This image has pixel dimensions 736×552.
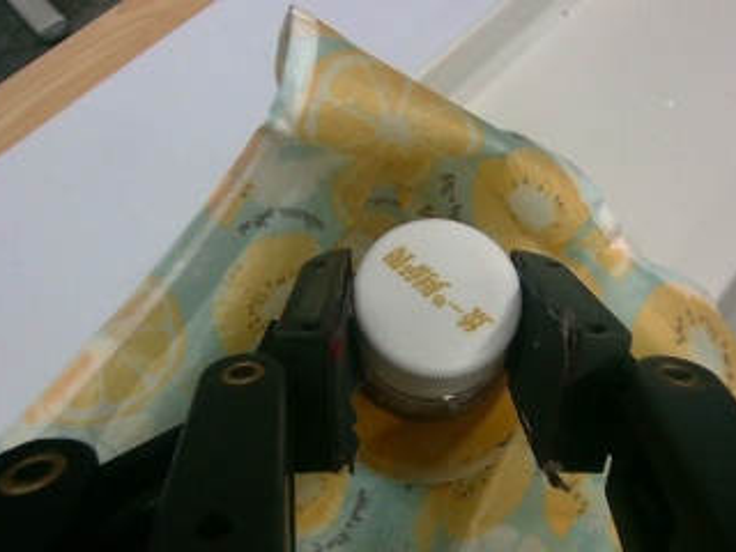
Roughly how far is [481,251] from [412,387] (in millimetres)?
30

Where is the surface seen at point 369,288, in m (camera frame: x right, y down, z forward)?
(0.000, 0.002, 0.097)

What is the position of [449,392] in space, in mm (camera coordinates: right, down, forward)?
(16, 22, 96)

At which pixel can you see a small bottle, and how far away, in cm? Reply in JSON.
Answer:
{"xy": [433, 380], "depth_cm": 9.2}

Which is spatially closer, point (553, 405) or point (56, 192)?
point (553, 405)

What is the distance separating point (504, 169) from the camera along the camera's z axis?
144 mm

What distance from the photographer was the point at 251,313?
16.3 centimetres

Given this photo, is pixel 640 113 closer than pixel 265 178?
No

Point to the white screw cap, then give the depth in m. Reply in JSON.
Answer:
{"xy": [438, 302], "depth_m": 0.095}

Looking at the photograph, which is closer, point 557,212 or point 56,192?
point 557,212

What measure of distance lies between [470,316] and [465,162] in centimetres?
6.7

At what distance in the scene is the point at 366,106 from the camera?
0.434 feet

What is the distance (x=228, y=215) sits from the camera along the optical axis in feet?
0.481

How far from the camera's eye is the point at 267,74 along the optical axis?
315 mm

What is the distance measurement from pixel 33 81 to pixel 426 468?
14.98 inches

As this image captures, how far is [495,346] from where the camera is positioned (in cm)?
9.2

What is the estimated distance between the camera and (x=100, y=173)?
11.69 inches

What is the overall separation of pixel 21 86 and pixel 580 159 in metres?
0.372

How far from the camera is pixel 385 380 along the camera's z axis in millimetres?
98
